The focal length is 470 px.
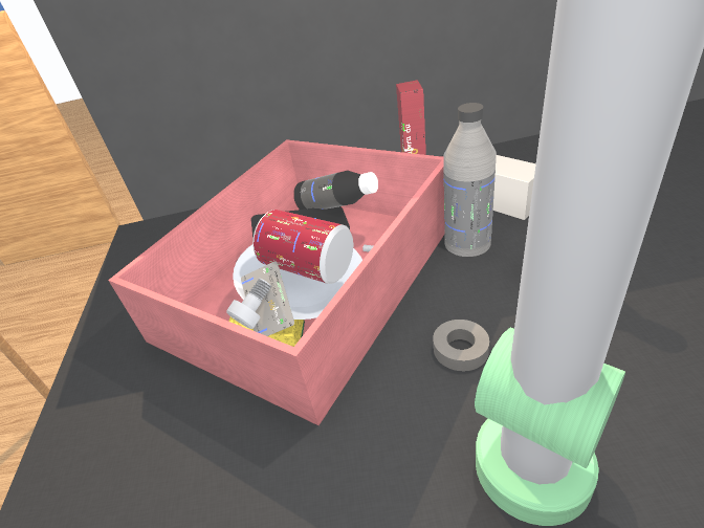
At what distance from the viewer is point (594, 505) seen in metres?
0.428

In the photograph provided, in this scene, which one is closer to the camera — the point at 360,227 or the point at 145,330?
the point at 145,330

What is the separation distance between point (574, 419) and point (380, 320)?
0.298 metres

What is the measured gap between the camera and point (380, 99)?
1.013 m

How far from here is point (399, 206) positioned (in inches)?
31.00

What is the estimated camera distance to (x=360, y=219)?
81.3 cm

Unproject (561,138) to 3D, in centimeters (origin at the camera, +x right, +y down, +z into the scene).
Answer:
(10.0, -6.0, 23.4)

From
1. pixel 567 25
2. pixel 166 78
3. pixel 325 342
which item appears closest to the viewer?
pixel 567 25

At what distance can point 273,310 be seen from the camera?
561 millimetres

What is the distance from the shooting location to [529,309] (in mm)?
308

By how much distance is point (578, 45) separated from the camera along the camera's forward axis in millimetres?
207

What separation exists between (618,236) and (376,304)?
0.354 m

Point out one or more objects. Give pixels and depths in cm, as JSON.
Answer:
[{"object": "can", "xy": [304, 245], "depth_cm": 54.9}, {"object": "box", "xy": [411, 117], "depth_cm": 76.5}, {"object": "bolt", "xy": [249, 305], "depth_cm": 54.5}]

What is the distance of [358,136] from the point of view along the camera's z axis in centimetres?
105.7

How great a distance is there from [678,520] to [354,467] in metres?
0.276

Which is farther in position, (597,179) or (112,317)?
(112,317)

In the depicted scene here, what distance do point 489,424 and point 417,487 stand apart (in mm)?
92

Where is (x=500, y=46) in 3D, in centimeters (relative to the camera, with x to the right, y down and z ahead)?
(30.3, -44.7, 99.1)
